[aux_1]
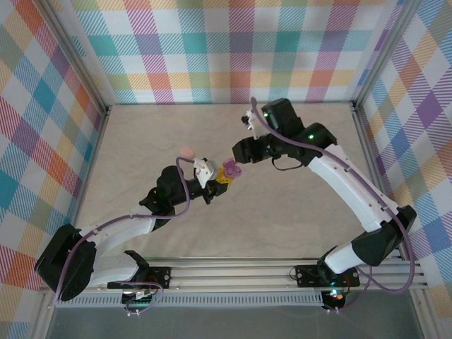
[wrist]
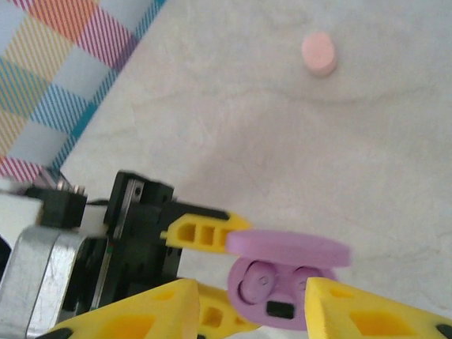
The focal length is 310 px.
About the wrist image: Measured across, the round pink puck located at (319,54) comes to 1.7 inches.
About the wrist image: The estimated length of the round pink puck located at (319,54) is 2.4 inches.
